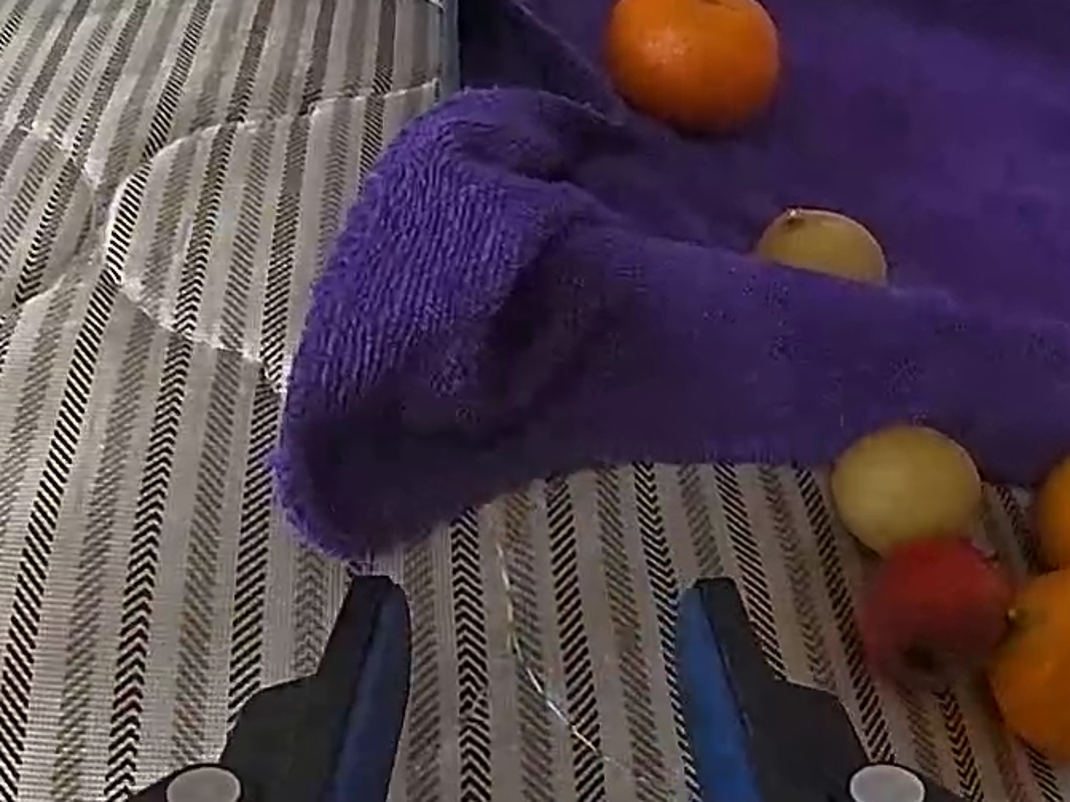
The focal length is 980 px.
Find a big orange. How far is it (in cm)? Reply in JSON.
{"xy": [686, 43], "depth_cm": 20.8}
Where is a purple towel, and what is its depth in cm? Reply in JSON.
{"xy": [536, 295], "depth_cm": 13.5}
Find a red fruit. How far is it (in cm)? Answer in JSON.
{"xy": [935, 613], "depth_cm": 13.6}
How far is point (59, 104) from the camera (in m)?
0.192
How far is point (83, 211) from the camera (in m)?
0.174
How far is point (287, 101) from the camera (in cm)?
20.9
